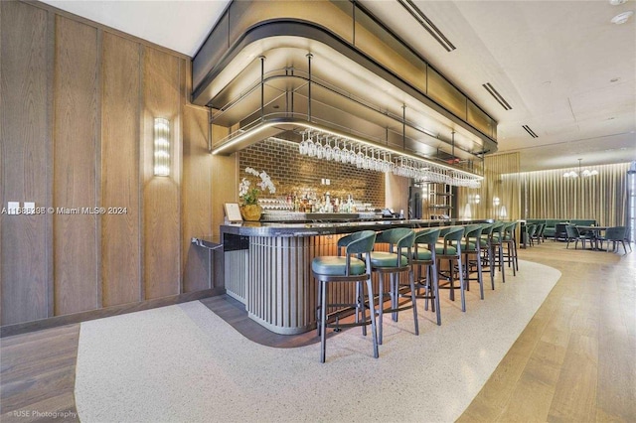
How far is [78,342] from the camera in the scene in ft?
9.02

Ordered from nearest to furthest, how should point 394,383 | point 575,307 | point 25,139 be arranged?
1. point 394,383
2. point 25,139
3. point 575,307

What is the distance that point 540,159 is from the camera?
11.6 m

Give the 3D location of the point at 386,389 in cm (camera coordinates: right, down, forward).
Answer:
(48, 126, 193)

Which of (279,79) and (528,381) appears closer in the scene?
(528,381)

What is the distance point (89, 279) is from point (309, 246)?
110 inches

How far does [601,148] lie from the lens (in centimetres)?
972

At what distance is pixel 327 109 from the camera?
4699 millimetres

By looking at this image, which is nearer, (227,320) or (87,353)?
(87,353)

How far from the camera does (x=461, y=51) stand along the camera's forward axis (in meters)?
3.99

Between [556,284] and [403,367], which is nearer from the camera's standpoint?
[403,367]

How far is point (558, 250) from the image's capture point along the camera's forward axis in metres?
9.67

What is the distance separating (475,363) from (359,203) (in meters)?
5.55

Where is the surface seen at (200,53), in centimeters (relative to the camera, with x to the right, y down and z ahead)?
(-172, -232, 399)

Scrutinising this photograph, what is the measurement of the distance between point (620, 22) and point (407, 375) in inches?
189

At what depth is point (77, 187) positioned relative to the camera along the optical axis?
3330mm

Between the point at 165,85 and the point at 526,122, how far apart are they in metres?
8.08

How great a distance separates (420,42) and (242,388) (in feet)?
14.8

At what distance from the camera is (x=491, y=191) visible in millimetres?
10344

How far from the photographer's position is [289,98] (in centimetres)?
409

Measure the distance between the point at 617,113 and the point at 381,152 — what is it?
240 inches

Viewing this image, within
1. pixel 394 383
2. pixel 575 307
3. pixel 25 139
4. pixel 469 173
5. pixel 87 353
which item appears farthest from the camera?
pixel 469 173

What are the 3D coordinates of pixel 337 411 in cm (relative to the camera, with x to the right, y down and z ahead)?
(12, 126, 171)
